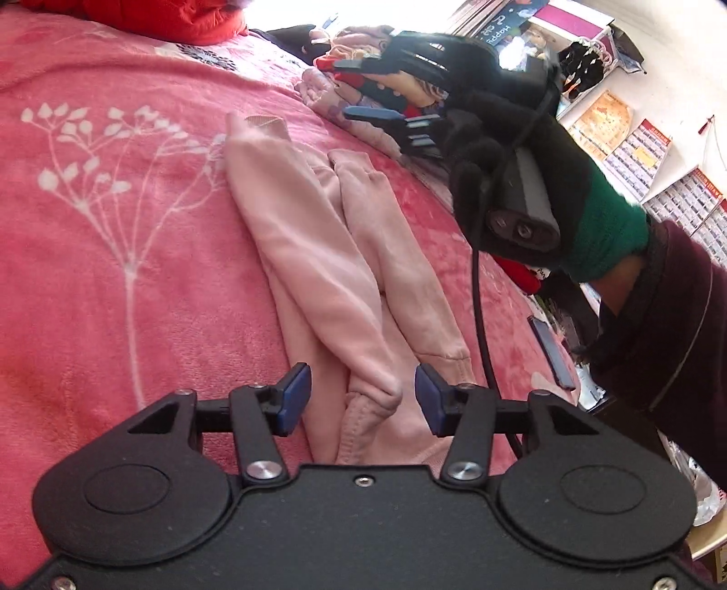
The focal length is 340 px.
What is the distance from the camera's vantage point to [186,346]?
13.8cm

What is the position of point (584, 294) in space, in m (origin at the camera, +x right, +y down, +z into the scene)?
(0.920, 0.008, 1.209)

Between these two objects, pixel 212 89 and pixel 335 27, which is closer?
pixel 212 89

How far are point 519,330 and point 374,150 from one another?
15.76 inches

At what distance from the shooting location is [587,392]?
3.740ft

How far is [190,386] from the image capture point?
0.128m

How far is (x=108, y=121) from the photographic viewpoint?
0.172m

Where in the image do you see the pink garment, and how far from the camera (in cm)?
(318,254), 21.5 cm

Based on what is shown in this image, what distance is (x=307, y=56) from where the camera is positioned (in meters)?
0.906

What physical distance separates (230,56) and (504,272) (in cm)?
70.1

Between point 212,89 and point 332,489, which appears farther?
point 212,89

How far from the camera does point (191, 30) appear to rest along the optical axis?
13.71 inches

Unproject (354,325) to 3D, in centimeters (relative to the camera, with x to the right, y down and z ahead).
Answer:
(-0.6, 1.8, 18.4)

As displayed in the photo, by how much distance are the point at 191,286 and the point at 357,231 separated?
16.2 cm

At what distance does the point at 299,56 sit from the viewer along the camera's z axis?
90.1cm

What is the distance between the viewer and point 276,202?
0.740 feet

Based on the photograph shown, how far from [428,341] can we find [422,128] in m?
0.174

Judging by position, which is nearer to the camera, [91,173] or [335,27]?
[91,173]

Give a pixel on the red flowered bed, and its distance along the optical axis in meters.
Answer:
(114, 236), 0.139 meters
